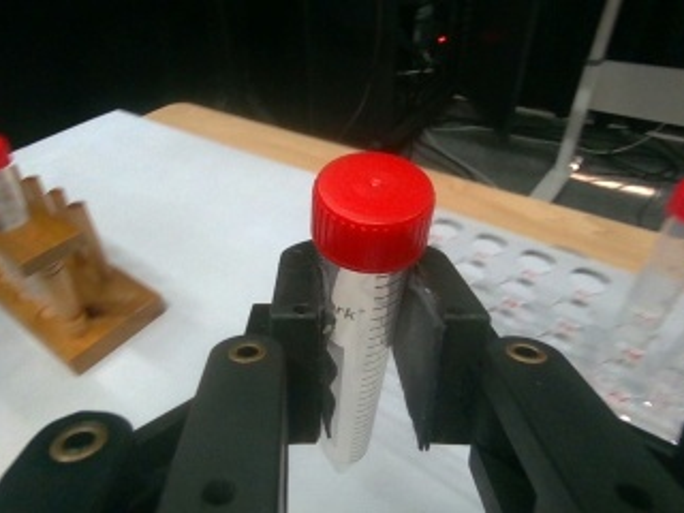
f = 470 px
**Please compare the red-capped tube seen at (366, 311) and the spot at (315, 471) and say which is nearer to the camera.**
The red-capped tube seen at (366, 311)

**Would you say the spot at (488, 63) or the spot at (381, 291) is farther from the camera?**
The spot at (488, 63)

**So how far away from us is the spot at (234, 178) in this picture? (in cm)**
44.3 centimetres

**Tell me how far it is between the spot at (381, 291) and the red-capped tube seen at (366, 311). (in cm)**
0.5 centimetres

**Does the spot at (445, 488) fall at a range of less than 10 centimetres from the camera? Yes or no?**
No

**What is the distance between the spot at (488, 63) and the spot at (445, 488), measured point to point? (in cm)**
177.9 centimetres

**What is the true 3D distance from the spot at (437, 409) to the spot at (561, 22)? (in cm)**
216.3 centimetres

